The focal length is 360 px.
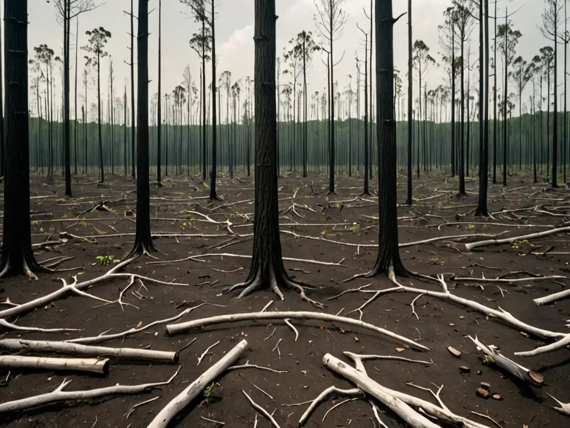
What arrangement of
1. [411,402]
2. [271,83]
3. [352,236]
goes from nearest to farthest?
[411,402]
[271,83]
[352,236]

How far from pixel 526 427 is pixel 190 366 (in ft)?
7.47

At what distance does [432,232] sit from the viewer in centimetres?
740

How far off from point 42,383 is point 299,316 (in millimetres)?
2087

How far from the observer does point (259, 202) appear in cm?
420

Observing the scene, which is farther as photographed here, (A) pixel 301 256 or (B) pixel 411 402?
(A) pixel 301 256

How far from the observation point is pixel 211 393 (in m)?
2.43

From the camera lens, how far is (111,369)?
2801 mm

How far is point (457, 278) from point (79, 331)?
4342 mm

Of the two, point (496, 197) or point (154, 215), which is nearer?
point (154, 215)

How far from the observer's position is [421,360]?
2861mm

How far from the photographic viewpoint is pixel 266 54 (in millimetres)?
4070

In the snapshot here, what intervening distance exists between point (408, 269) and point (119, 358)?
3.84m

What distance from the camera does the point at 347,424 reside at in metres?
2.20

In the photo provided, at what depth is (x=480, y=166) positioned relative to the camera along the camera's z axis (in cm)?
874

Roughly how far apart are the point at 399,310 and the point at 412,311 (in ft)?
0.42

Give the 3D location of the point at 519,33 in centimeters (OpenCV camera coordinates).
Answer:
(1087, -839, 1672)

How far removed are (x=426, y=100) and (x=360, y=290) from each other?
2794 centimetres

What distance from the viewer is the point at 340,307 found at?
3811 millimetres

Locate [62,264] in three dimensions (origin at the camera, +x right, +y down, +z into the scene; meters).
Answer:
(-3.32, 0.75, 5.36)

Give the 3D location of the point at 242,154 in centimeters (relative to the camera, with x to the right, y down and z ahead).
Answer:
(-549, -771, 4641)

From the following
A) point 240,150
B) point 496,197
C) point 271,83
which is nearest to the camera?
point 271,83

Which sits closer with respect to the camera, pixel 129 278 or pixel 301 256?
pixel 129 278
